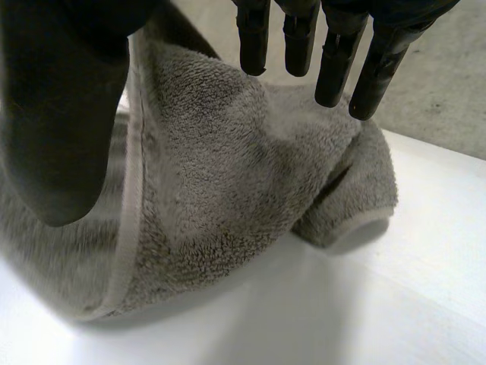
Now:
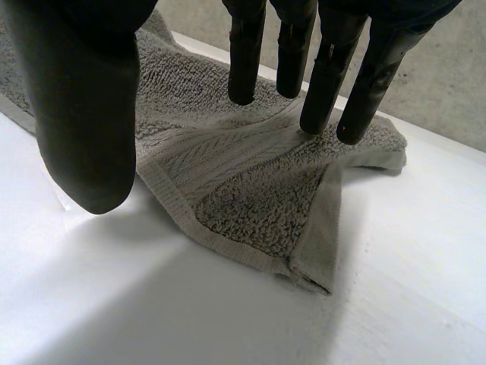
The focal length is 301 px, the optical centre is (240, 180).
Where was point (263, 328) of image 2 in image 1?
out of view
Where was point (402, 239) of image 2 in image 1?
[476, 286]
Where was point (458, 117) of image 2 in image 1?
out of view
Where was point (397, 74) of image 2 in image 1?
[430, 105]
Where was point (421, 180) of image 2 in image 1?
[475, 221]
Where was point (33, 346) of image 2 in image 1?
out of view
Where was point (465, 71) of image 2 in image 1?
out of view
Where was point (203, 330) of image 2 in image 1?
out of view
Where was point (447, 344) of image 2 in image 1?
out of view
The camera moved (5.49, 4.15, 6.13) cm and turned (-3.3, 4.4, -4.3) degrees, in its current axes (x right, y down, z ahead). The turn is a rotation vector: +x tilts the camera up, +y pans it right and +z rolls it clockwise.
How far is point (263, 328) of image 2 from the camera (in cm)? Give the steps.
Same point in image 1: out of view, so can't triangulate
Depth ~ 9.6 cm
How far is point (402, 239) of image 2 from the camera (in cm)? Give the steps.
Same point in image 1: (476, 286)
Lens distortion: small
With the camera's turn undone = (476, 286) rotated by (3.3, -4.4, 4.3) degrees = (430, 277)
Parallax in y = 277 - 239 = 38 px
Pixels from centre = 277 - 180 = 97 px
Depth = (focal length * move down - pixels from centre * move ahead) / parallax = (301 * 4.15 - 97 * 6.13) / 38 = (1249.15 - 594.61) / 38 = 654.54 / 38 = 17.2 cm
